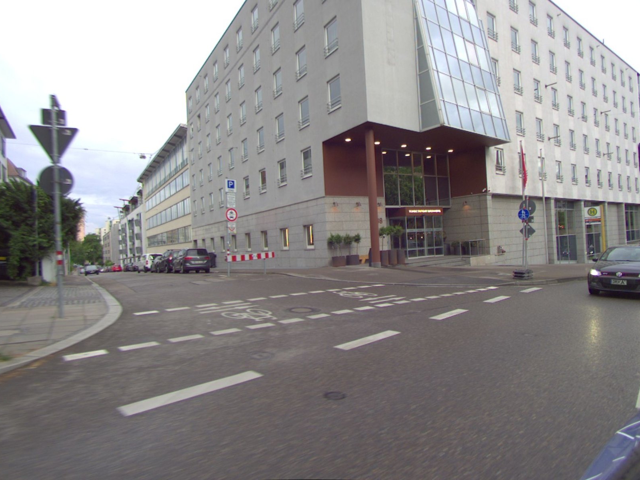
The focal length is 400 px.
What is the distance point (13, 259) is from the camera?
55.9 feet

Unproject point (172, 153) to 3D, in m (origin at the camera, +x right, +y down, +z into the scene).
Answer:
(-19.91, -11.14, 52.85)

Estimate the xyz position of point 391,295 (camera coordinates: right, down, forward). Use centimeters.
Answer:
(194, 144, 1091)

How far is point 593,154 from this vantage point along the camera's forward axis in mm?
36284

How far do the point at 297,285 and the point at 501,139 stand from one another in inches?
673

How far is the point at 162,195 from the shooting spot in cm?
5933

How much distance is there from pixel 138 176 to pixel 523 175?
6755 cm

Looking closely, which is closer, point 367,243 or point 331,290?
point 331,290

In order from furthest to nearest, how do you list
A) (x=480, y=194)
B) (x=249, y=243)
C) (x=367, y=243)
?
1. (x=249, y=243)
2. (x=480, y=194)
3. (x=367, y=243)

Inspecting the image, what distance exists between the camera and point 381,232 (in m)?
19.3

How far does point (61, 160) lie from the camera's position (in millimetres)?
7451

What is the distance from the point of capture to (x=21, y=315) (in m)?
7.83

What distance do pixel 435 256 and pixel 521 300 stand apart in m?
13.5

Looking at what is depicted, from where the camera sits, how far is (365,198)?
22.4 m

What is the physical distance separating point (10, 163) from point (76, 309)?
212 feet

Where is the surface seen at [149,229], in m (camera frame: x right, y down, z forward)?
(-30.46, -1.92, 70.23)

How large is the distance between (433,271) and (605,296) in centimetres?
639

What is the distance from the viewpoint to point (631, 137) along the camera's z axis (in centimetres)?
4382

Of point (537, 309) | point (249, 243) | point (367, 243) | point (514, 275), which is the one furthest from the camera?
point (249, 243)

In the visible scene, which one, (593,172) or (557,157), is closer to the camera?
(557,157)

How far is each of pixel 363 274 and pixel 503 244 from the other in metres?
14.2

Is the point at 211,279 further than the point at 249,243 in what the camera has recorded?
No

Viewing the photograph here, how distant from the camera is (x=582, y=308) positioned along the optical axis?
29.0 feet
